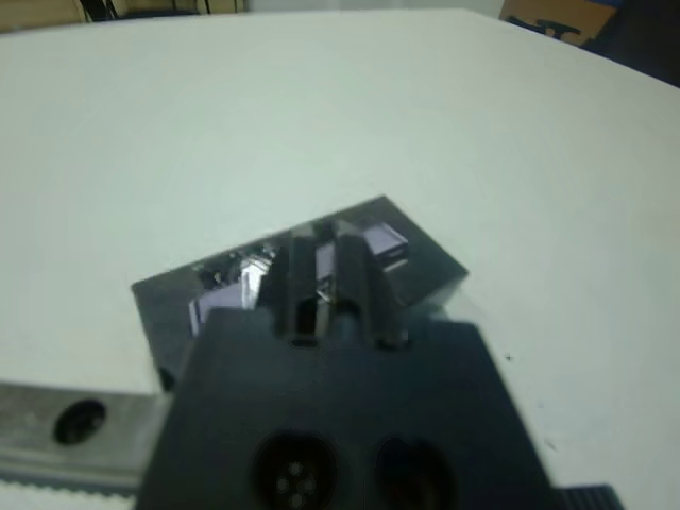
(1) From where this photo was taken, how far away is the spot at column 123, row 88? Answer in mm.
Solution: 286 mm
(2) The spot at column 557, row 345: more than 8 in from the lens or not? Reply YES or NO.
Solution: NO
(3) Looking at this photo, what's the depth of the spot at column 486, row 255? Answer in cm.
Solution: 16.8 cm
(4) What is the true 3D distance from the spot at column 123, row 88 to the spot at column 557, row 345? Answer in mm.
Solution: 374 mm
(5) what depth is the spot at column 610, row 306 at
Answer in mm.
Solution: 150 mm
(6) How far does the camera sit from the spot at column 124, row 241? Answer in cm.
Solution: 15.6 cm
